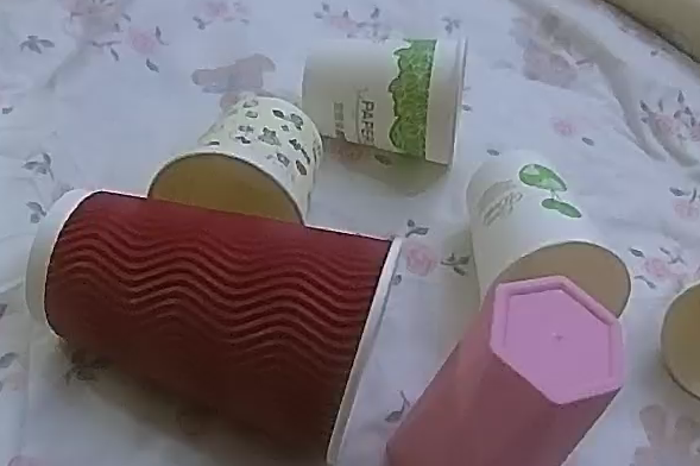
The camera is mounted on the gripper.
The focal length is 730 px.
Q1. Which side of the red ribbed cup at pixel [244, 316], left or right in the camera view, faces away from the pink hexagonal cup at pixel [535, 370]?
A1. left

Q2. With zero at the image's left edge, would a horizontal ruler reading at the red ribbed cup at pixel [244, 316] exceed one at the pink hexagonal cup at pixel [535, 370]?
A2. no

